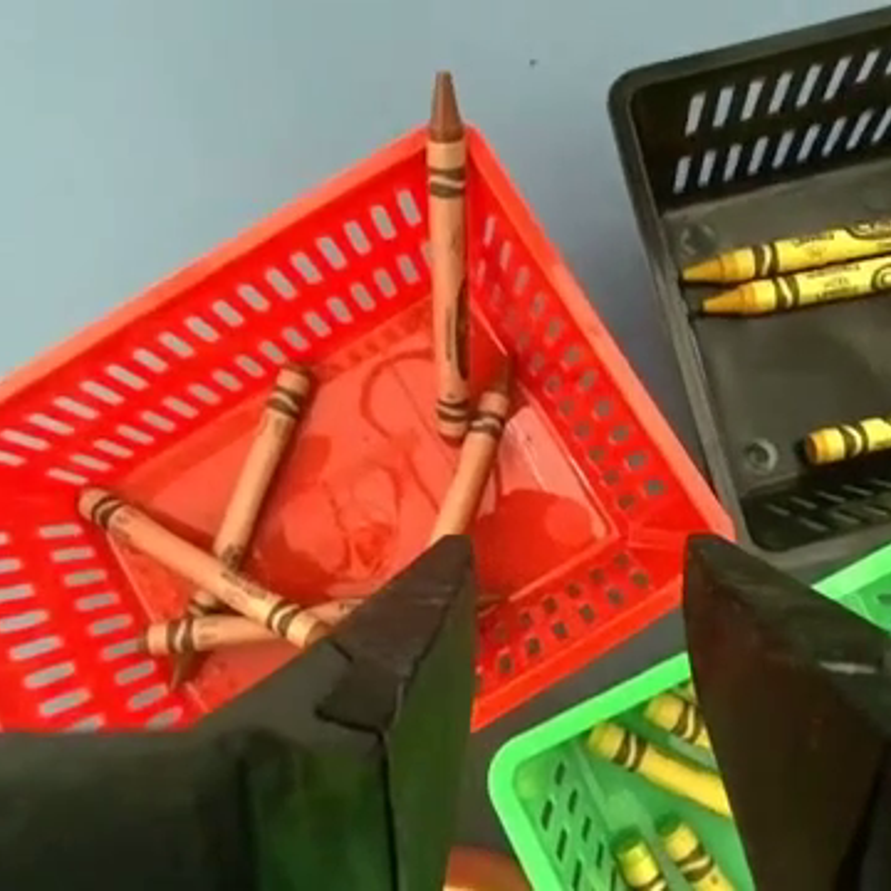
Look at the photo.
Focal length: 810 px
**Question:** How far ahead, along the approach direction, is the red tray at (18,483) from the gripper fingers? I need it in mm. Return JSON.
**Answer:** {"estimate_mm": 84}

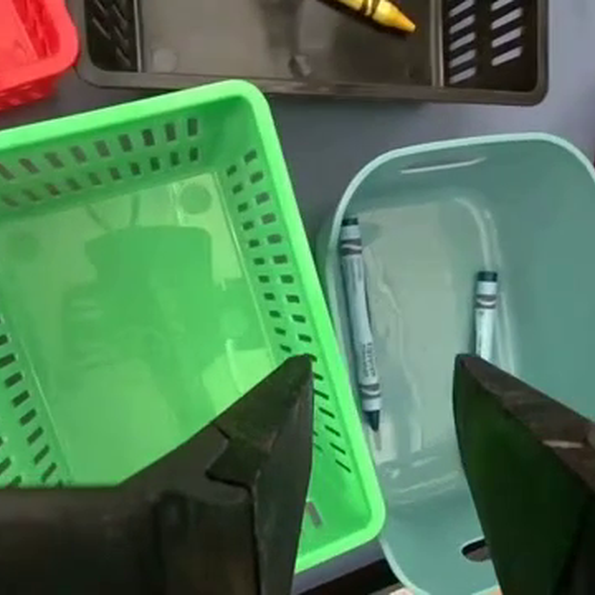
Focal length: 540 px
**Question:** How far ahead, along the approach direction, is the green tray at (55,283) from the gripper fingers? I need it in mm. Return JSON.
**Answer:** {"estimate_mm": 89}

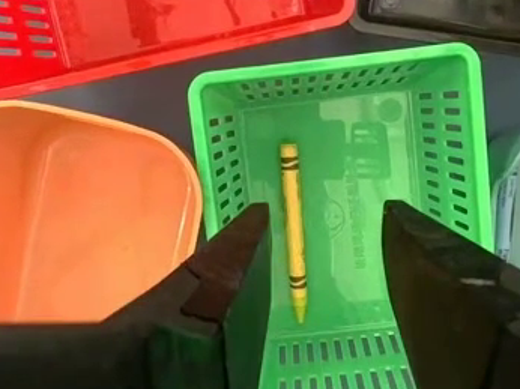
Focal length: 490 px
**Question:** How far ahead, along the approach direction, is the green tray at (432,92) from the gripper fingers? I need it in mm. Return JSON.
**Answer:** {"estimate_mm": 119}

